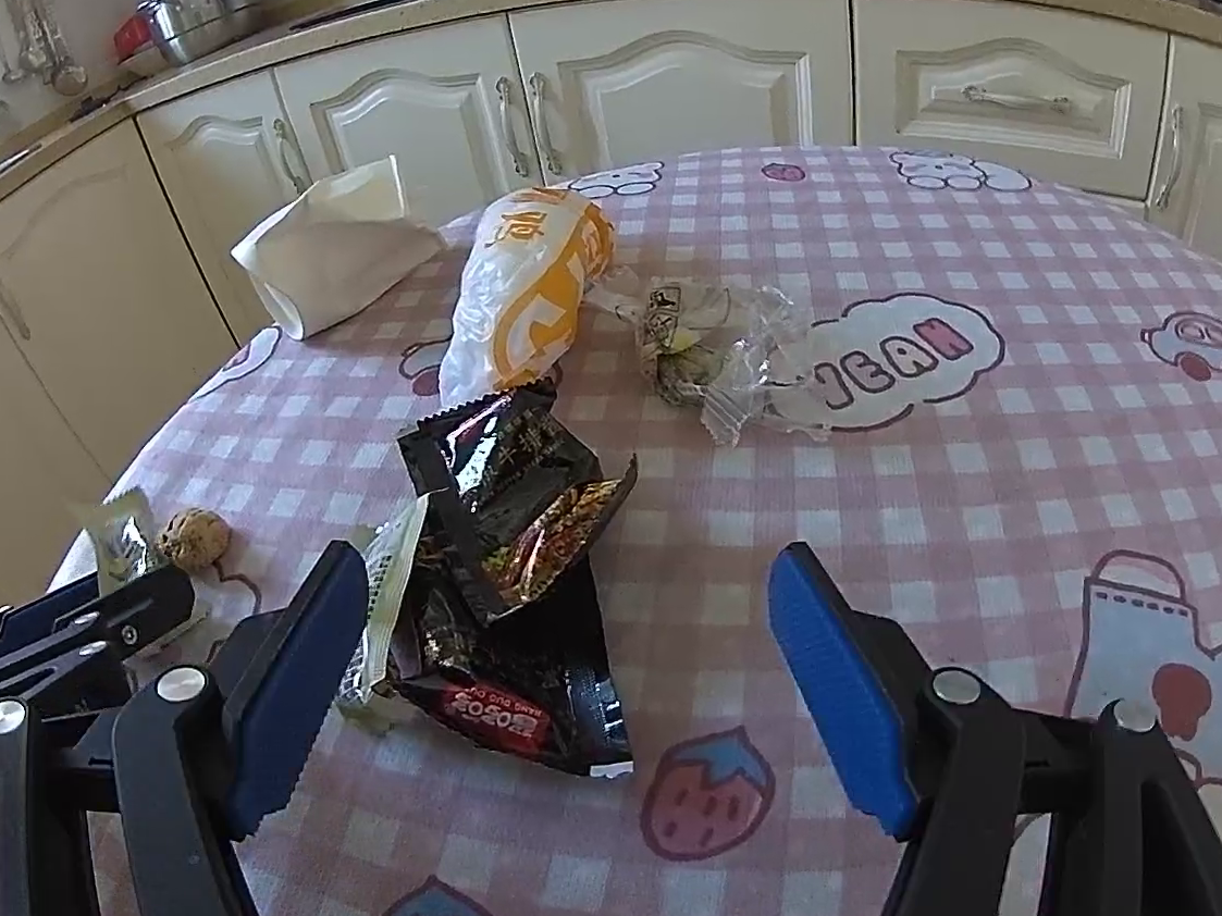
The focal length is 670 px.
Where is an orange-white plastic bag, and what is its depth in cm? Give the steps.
Pixel: (528, 292)
Endpoints: (459, 283), (578, 323)
Size in the image = sqrt((578 - 459)^2 + (323 - 283)^2) = 126 px
Physical size ≈ 4.0 cm
Distance = focal length * physical size / size in the image = 670 * 4.0 / 126 = 21.3 cm
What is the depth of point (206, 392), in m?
0.281
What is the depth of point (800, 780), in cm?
12.0
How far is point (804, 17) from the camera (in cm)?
63.6
